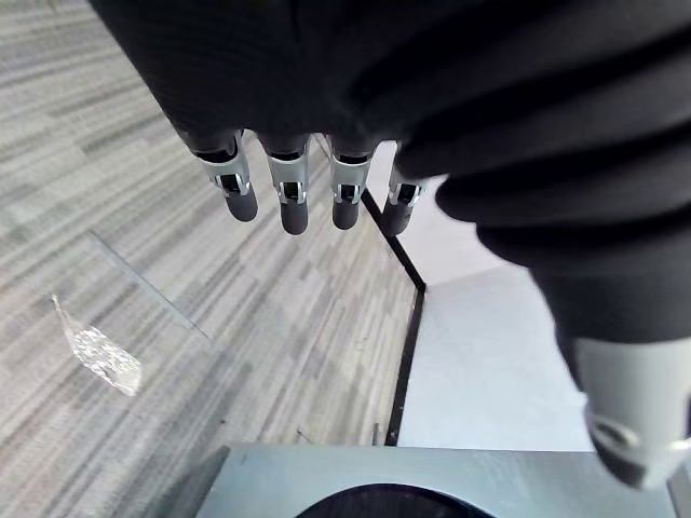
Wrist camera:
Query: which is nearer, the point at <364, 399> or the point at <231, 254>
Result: The point at <231, 254> is nearer.
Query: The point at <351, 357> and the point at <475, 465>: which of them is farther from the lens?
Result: I think the point at <351, 357>.
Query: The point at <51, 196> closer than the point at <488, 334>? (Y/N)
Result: Y
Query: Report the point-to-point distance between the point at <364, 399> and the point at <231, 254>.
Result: Around 60.3cm.
